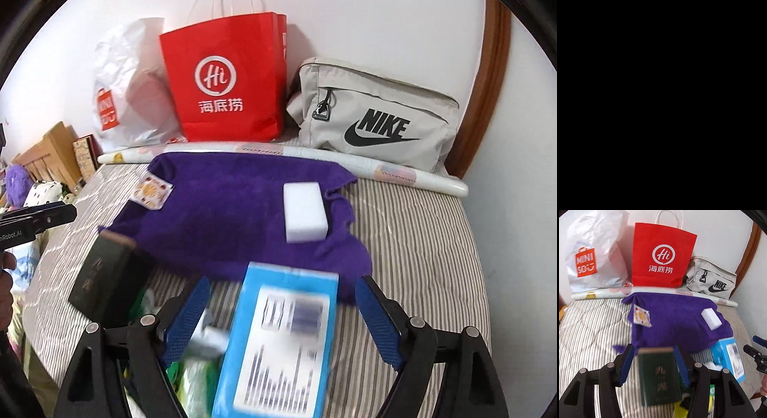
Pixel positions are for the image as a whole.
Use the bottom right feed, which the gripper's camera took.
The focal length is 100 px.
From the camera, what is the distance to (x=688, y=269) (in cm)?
42.9

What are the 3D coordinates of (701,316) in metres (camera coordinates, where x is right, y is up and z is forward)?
(0.153, -0.009, 0.367)

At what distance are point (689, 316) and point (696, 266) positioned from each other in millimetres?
241

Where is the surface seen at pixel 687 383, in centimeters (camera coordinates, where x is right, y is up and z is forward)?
(2.1, -5.6, 6.4)

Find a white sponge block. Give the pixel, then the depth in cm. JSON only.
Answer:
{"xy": [711, 319], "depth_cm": 32.7}

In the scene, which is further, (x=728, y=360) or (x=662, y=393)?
(x=728, y=360)

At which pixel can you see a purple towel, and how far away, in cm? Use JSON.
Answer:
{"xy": [672, 322], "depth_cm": 32.1}

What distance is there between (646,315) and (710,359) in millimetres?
253

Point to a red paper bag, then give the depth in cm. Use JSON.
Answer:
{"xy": [660, 256], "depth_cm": 32.2}

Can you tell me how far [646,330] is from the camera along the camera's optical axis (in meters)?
0.274

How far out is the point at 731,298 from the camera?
0.672 m

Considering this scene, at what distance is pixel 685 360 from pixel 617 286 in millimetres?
346

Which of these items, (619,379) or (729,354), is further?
(729,354)

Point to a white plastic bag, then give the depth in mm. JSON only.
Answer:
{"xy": [592, 258], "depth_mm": 208}

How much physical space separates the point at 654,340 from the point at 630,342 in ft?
0.226

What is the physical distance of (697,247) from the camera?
40.9cm

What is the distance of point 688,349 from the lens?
0.851 feet

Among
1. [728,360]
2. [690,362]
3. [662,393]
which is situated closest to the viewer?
[690,362]

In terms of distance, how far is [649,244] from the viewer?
277 mm

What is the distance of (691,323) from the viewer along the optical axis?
0.335 m

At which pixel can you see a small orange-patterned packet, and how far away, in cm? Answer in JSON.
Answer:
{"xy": [641, 317], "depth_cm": 27.6}

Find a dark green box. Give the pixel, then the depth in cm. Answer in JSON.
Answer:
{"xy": [657, 376], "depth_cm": 15.5}

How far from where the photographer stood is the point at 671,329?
301 mm
